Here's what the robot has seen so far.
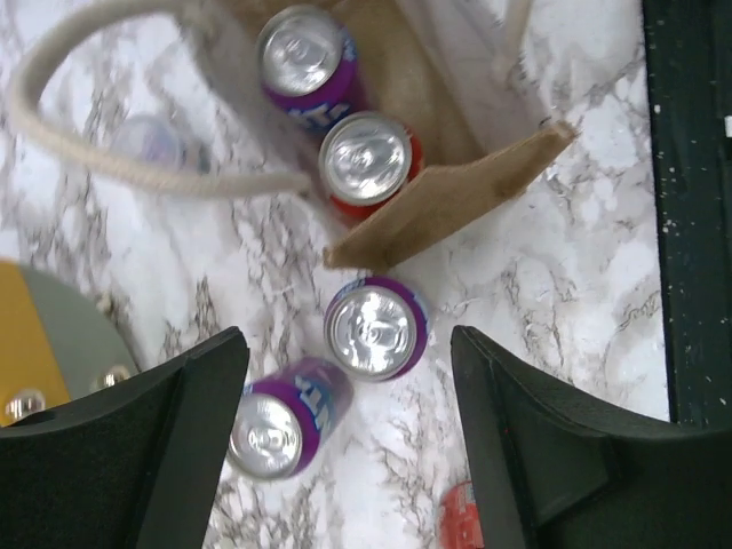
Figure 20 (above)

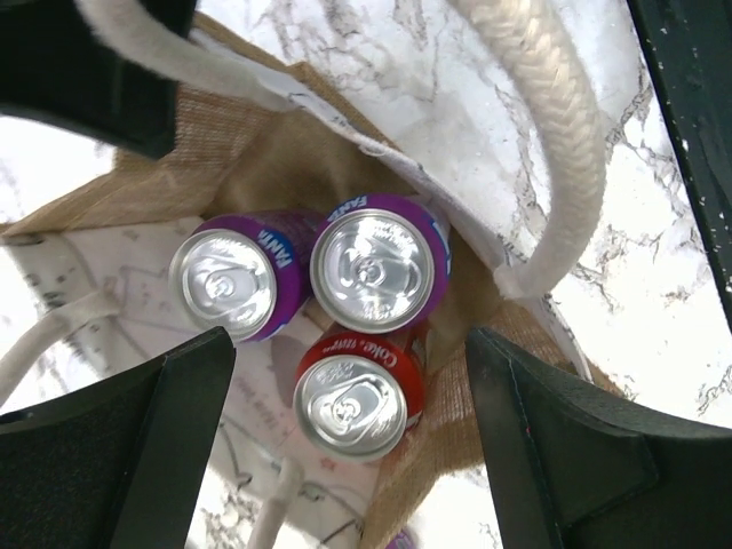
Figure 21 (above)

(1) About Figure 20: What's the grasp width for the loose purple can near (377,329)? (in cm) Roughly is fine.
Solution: approximately 6 cm
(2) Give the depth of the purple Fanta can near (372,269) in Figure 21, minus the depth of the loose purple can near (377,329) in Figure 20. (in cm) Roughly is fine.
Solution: -7 cm
